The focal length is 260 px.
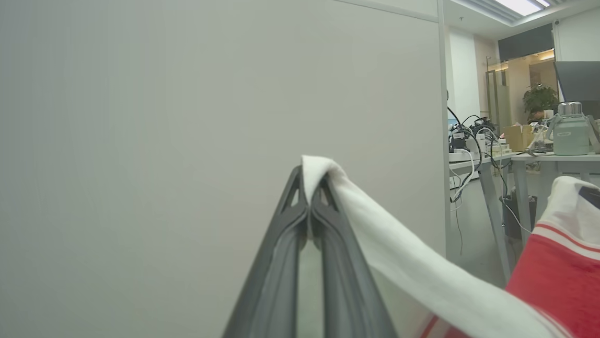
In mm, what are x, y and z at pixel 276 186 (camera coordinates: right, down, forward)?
(-49, 37, 540)

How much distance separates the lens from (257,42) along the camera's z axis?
497 mm

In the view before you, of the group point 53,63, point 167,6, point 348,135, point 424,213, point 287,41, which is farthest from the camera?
point 424,213

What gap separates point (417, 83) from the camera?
0.68 m

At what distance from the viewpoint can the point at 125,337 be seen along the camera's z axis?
44.8 cm

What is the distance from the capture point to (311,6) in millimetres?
537

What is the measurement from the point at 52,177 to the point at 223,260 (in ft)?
1.04

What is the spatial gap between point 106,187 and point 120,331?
0.851 ft

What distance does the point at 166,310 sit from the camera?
0.47 m

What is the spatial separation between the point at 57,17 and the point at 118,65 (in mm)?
110

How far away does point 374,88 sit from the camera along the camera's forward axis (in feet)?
2.04

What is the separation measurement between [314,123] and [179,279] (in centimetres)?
41.0

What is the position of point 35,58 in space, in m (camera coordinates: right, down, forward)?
(-0.406, -0.169, 0.359)

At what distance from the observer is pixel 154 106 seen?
17.09 inches

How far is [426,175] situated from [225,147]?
55.5 cm

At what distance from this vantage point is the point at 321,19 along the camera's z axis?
54.9 centimetres

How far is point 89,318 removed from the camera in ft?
1.39

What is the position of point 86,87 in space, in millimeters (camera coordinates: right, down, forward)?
(-344, -132, 391)

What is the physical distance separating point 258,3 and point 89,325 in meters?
0.66

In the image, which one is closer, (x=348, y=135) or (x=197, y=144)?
(x=197, y=144)

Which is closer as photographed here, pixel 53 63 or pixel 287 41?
pixel 53 63

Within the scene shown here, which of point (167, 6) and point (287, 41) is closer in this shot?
point (167, 6)

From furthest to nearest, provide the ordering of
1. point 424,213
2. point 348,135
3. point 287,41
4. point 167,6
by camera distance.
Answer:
point 424,213, point 348,135, point 287,41, point 167,6
